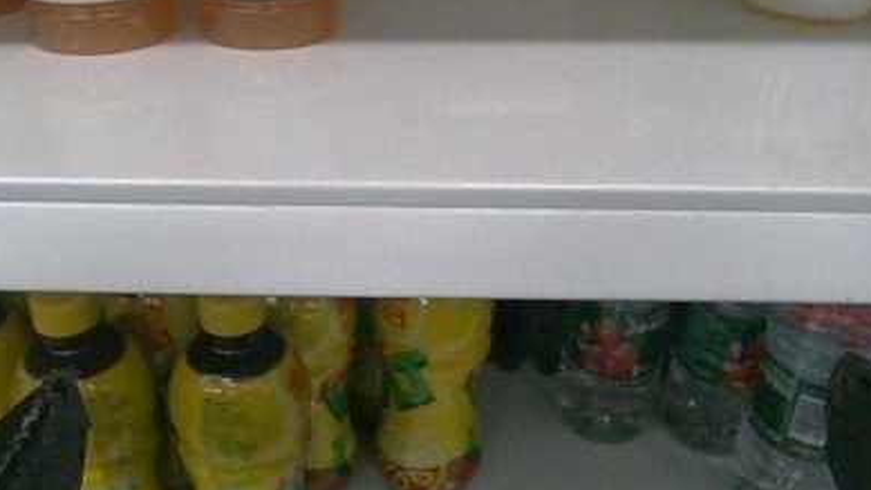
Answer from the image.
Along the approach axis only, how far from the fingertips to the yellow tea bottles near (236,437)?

Approx. 221 millimeters.

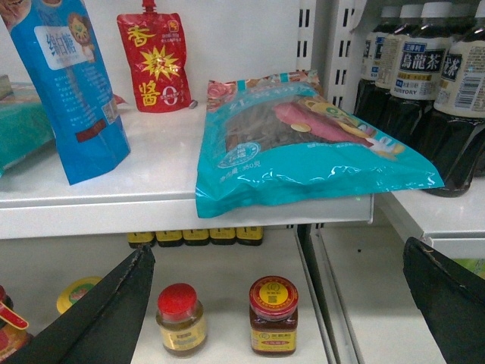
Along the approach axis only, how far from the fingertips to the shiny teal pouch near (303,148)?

Approx. 175 millimeters.

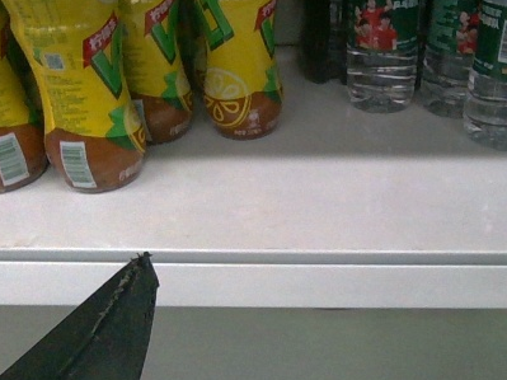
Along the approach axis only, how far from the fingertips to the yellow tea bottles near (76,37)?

Approx. 226 millimeters.

